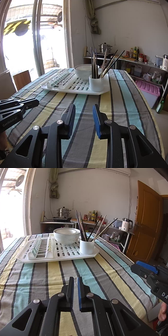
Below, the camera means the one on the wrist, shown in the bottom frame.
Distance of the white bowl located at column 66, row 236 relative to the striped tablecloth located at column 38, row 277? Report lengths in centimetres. ~23.8cm
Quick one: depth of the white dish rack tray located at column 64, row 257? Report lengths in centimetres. Around 32.3cm.
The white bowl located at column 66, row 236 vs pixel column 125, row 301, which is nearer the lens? Pixel column 125, row 301 is closest.
